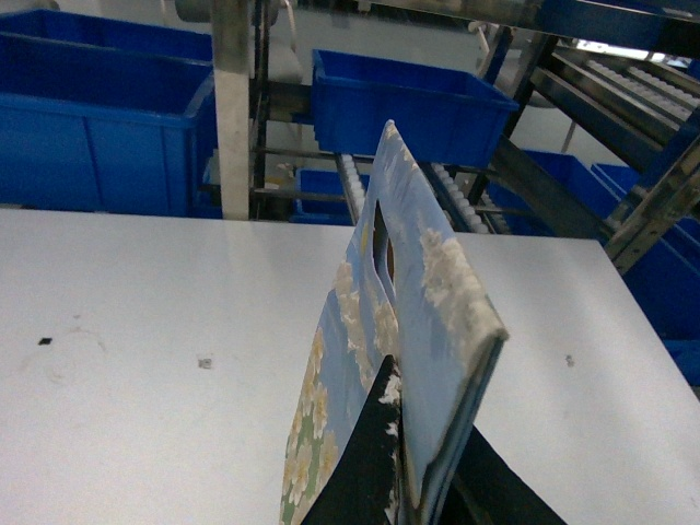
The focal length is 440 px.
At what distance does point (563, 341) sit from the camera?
603 mm

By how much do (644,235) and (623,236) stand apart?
0.080m

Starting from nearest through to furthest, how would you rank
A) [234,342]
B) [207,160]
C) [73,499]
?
[73,499] < [234,342] < [207,160]

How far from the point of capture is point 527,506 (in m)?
0.060

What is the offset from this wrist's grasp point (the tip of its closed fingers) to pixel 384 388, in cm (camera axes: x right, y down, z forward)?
(-0.4, -0.1, -1.9)

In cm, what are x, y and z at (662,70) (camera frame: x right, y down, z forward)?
(88.4, -59.7, 128.9)

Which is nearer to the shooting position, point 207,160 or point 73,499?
point 73,499

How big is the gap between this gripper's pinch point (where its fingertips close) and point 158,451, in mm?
402

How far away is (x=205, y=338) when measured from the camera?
503mm

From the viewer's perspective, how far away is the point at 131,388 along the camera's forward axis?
44.8 cm

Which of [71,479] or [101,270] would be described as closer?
[71,479]

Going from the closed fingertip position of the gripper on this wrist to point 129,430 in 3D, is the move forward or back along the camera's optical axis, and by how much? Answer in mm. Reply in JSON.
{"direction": "forward", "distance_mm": 322}

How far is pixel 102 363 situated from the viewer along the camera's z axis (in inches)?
18.06

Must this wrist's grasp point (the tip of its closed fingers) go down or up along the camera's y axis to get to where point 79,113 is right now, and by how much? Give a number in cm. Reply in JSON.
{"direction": "up", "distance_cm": 23.3}

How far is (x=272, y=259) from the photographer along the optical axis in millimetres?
604

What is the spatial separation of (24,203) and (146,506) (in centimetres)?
50.8

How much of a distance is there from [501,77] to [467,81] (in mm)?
111

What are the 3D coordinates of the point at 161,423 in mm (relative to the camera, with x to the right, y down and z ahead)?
(-197, 149, 431)

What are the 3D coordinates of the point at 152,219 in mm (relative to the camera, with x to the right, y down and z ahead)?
(-290, -75, 610)

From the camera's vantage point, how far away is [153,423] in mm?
430

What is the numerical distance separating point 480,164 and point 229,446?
2.935 ft

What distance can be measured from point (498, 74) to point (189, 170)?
912 mm

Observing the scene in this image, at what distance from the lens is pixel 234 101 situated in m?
0.517

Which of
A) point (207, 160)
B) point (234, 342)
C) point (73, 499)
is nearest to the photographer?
point (73, 499)

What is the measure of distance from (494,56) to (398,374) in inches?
49.84

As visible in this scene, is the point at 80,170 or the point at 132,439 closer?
the point at 132,439

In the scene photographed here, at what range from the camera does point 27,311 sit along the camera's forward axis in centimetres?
48.2
